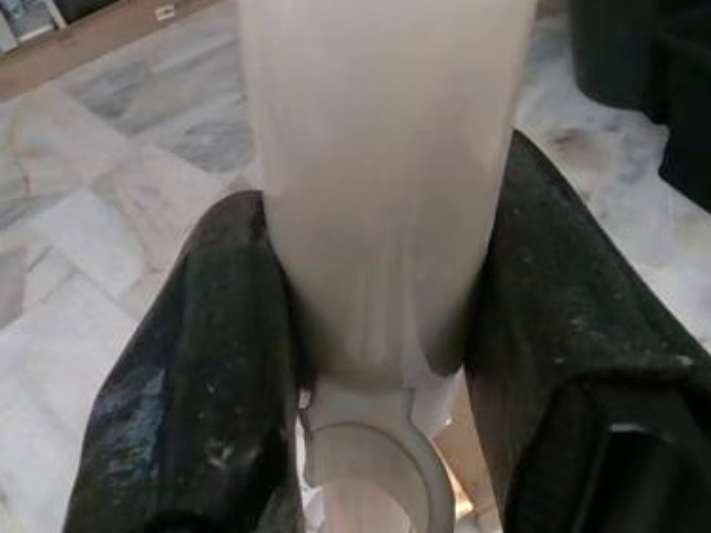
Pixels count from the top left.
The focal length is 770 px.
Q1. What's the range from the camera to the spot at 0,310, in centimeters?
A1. It's about 129.0 cm away.

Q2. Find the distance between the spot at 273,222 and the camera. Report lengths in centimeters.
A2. 7.3 cm, roughly.

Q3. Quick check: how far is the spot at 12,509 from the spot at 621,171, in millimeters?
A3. 1029 mm or so.

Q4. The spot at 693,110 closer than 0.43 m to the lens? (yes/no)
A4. no

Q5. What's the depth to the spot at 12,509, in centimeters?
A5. Its depth is about 100.2 cm.

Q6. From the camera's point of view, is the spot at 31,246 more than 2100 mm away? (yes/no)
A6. no

